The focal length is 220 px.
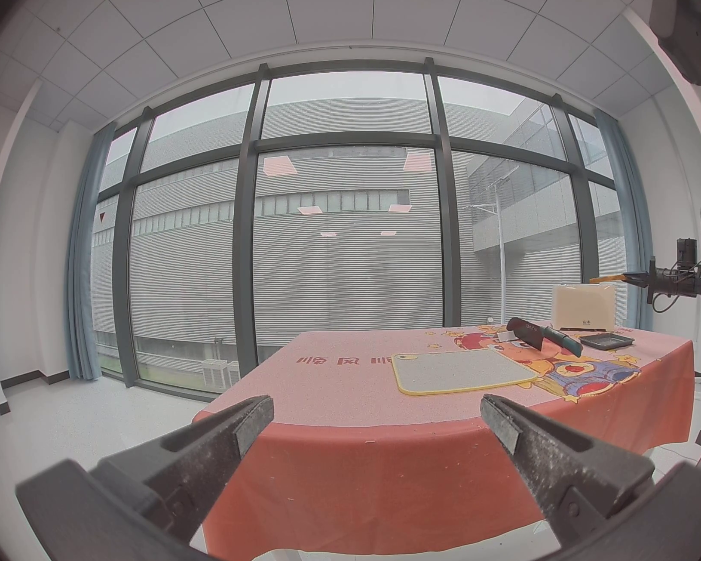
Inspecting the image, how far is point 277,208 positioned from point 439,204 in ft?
3.973

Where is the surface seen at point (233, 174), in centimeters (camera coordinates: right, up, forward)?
(-94.4, 84.6, 161.6)

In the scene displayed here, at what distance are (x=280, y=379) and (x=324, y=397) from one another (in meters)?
0.115

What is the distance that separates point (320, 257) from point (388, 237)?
500 mm

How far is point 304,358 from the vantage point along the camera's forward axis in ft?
1.711

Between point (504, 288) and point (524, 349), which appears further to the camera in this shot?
point (504, 288)

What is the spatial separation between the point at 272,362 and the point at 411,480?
383 millimetres

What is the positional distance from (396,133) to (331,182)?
2.072ft

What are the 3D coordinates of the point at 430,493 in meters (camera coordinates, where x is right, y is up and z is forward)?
(0.092, -0.257, 0.194)

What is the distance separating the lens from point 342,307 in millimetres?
1585

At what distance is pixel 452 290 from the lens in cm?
142.2

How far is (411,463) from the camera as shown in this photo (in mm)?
200

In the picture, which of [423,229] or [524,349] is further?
[423,229]

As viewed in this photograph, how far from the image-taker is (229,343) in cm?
159.7

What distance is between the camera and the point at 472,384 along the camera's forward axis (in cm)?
31.5

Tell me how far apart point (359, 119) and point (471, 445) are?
202.2 cm

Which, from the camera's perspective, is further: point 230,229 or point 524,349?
point 230,229

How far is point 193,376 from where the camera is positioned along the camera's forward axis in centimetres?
163.9

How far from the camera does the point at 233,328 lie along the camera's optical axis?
1.592 metres

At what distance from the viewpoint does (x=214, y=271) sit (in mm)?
1614

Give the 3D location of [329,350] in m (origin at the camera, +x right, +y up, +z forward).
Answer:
(-0.057, -0.184, 0.580)
